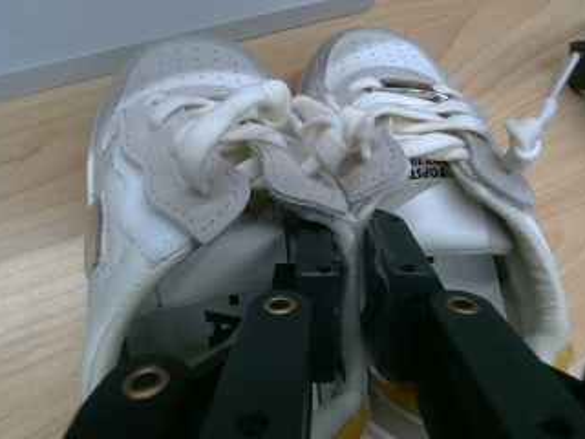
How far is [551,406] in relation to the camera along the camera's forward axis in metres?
0.05

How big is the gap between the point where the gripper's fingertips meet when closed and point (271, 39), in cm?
13.6

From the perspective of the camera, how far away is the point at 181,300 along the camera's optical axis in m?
0.09

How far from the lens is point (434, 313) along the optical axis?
6.7 cm

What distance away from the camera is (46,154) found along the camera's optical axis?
16.2 centimetres

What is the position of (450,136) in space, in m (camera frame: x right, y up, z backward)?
(0.043, 0.023, -0.106)

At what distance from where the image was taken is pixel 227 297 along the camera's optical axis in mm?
96

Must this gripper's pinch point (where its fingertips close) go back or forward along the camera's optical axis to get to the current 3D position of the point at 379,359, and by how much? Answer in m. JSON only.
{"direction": "back", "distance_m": 0.033}

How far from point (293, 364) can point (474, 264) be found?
0.07 m

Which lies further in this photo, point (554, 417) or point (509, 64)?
point (509, 64)

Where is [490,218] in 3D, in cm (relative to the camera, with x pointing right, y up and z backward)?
(5.3, 0.0, -10.3)

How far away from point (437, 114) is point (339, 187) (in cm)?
4.1

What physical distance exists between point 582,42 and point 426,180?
15.9cm

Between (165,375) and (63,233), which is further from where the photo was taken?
(63,233)

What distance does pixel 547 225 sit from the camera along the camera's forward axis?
0.576ft

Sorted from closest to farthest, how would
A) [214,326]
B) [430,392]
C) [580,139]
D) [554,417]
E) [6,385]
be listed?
1. [554,417]
2. [430,392]
3. [214,326]
4. [6,385]
5. [580,139]

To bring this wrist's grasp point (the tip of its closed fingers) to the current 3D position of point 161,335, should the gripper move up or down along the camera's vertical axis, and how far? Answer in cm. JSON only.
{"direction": "down", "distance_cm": 2.1}

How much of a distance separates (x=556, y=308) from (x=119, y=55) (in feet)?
0.63

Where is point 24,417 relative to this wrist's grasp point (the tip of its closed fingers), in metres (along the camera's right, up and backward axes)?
(-0.098, -0.055, -0.013)

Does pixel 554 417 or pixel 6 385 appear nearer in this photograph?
pixel 554 417

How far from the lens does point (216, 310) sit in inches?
3.80

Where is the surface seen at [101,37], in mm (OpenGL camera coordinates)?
(-85, 81, -179)

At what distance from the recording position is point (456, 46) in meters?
0.22

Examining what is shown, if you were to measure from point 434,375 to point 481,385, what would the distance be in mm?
18

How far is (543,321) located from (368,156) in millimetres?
61

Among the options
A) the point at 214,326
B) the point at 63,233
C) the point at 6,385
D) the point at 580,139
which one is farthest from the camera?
the point at 580,139

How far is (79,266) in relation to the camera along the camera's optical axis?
0.478 ft
